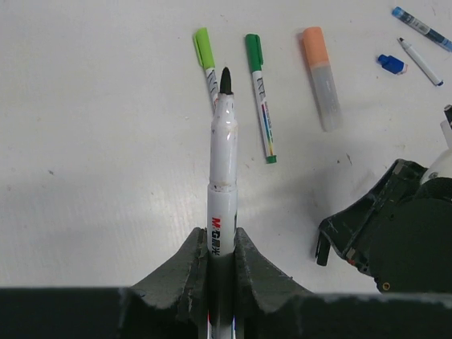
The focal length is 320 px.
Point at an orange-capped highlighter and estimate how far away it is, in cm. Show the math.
Pixel: (316, 55)
Opposite edges: (310, 27), (334, 129)
Apparent span = √((334 − 310)² + (129 − 27)²) = 105 px
Physical span ≈ 11.8 cm
Depth = focal length × physical span ÷ apparent span = 320 × 11.8 ÷ 105 = 36.0 cm
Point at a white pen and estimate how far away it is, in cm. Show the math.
Pixel: (438, 82)
Opposite edges: (400, 38), (441, 85)
Apparent span = √((441 − 400)² + (85 − 38)²) = 62 px
Physical span ≈ 8.7 cm
Depth = focal length × physical span ÷ apparent span = 320 × 8.7 ÷ 62 = 44.9 cm
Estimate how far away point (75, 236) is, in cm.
28.0
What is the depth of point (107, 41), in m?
0.297
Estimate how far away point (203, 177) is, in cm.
32.0
